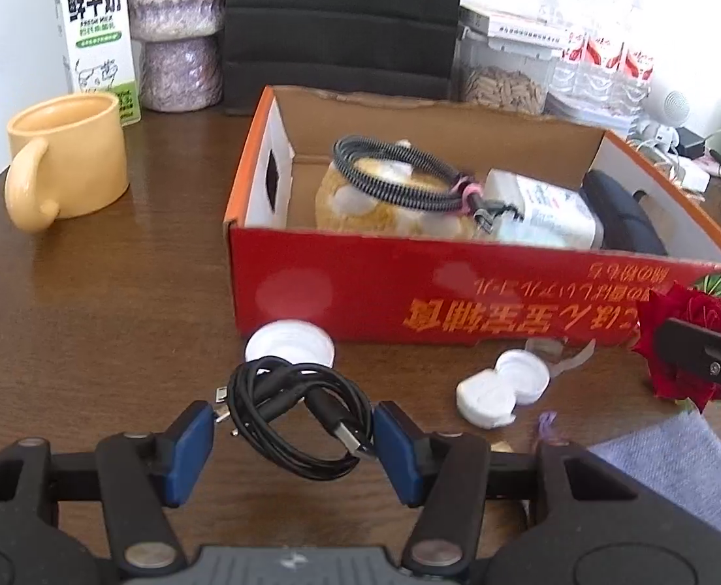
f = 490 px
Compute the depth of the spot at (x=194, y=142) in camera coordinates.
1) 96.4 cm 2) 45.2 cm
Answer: 2) 45.2 cm
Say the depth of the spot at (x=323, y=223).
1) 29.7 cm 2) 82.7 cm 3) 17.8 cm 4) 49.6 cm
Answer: 1) 29.7 cm
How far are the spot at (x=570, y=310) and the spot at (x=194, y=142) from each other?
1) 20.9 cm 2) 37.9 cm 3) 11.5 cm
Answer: 2) 37.9 cm
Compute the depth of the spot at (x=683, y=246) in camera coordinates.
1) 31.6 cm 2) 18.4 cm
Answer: 1) 31.6 cm
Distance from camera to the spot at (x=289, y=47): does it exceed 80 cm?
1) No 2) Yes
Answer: 1) No
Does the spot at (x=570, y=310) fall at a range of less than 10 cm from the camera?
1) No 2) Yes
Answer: 1) No
